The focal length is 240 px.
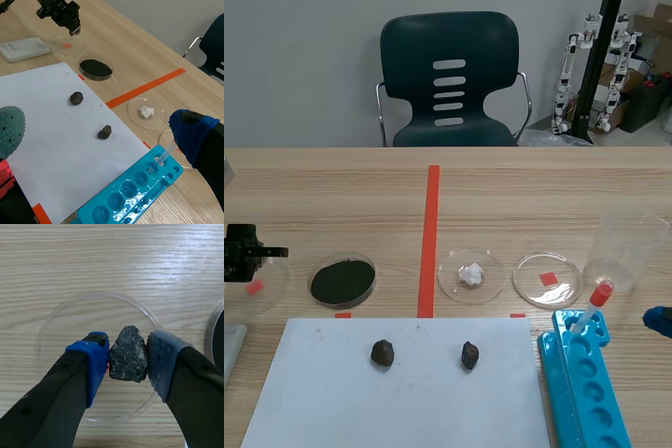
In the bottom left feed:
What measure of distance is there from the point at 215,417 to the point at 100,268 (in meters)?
0.126

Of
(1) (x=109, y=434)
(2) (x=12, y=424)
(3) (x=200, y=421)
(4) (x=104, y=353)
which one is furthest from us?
(1) (x=109, y=434)

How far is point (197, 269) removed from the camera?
0.569ft

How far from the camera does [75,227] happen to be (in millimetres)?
173

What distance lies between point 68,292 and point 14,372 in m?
0.070

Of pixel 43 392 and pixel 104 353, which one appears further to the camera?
pixel 104 353

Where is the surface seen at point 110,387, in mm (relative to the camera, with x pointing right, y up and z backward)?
(-1, -37, -168)

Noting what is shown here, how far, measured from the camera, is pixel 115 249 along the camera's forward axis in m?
0.173

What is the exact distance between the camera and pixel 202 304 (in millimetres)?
172

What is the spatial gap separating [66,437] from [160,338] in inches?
2.61

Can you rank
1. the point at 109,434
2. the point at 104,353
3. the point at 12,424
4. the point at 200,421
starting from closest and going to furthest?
1. the point at 12,424
2. the point at 200,421
3. the point at 104,353
4. the point at 109,434

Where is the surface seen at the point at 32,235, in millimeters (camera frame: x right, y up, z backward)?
(-59, 73, -172)

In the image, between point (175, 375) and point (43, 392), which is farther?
point (175, 375)

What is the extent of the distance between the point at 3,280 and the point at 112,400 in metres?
0.118

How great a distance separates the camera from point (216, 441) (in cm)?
8.4

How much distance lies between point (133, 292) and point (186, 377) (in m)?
0.087

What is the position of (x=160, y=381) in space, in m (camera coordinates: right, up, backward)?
(0.026, -0.024, -0.125)

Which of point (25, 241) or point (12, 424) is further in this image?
point (25, 241)

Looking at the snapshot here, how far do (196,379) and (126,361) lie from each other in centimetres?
4.7

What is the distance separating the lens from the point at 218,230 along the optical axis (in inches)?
6.89

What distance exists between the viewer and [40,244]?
0.172 metres

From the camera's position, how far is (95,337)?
0.133 m

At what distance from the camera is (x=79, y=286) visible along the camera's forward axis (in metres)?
0.171
